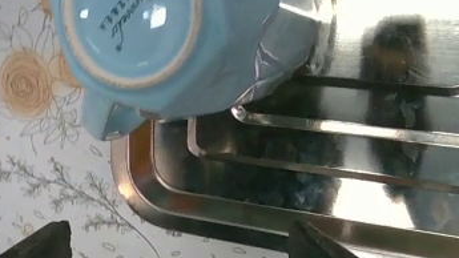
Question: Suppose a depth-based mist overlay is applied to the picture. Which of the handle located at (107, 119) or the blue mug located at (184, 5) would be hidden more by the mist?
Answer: the handle

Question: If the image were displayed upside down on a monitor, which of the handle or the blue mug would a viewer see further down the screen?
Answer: the blue mug

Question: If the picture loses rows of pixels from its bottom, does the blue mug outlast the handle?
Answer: yes

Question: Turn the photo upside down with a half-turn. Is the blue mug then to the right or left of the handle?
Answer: left

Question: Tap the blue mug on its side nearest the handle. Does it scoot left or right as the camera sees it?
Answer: right

